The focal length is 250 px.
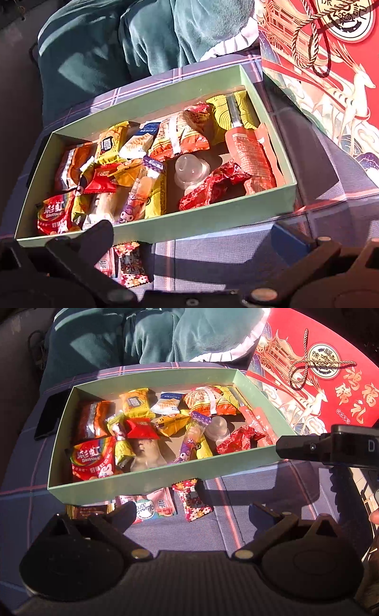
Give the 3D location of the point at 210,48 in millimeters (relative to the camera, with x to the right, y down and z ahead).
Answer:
(45, -234, 509)

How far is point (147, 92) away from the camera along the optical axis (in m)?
0.396

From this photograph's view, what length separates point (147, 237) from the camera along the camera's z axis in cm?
26.4

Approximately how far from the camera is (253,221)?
0.822ft

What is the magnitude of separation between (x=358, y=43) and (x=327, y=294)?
22.6 centimetres

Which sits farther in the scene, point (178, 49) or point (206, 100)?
point (178, 49)

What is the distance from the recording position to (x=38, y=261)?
2.89 inches

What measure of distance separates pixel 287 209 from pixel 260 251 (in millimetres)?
52

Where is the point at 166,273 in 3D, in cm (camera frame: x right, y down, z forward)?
(-2.6, 13.1, 24.8)

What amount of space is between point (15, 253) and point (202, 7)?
19.10 inches

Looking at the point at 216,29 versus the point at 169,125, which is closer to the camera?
the point at 169,125

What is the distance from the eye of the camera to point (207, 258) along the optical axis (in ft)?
0.805

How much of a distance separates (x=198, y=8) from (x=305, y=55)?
27.0 cm

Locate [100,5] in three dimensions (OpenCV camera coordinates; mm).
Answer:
(-290, -486, 659)

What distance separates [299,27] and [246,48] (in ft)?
0.879

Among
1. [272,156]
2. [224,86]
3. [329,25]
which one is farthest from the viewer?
[224,86]

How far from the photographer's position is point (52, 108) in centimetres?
63.0

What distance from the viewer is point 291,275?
0.062 meters

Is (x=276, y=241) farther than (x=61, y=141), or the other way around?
(x=61, y=141)

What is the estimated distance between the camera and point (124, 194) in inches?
13.33

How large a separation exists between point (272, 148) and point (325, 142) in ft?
0.262

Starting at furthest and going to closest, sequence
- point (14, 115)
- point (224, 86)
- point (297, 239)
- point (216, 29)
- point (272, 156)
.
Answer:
point (14, 115) > point (216, 29) > point (224, 86) > point (272, 156) > point (297, 239)

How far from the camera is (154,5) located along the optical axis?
56.3cm
